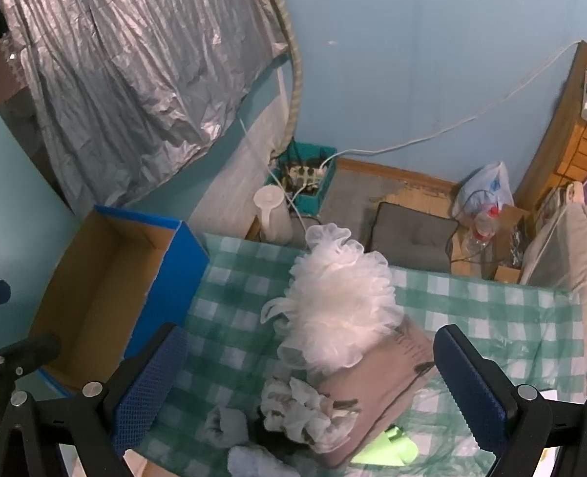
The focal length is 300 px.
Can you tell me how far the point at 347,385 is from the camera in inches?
12.16

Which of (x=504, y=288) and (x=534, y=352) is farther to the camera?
(x=504, y=288)

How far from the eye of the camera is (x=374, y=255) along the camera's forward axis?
13.23 inches

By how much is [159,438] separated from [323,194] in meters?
1.25

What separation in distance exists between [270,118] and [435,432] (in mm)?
1283

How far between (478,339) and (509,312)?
0.07 metres

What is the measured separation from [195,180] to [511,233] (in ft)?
3.92

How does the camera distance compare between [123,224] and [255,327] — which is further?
[123,224]

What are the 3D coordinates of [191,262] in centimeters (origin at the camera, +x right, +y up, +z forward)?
(-15.5, -3.6, 43.6)

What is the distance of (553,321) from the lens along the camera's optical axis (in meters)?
0.33

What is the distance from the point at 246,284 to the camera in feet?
1.51

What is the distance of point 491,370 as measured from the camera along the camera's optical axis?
6.9 centimetres

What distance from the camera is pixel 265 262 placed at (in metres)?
0.48

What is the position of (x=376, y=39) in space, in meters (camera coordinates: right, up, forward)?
(0.299, 0.745, 0.912)

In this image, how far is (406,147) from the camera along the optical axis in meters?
1.28

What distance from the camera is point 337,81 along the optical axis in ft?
3.71

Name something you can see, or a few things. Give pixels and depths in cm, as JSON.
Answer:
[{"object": "green paper", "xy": [386, 452], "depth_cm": 28.0}, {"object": "floor cushion", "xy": [412, 232], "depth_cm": 97.9}, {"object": "white scrunchie", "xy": [307, 410], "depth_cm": 26.9}, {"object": "power strip crate", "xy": [307, 171], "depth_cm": 143.4}]

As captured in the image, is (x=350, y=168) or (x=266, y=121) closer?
(x=266, y=121)
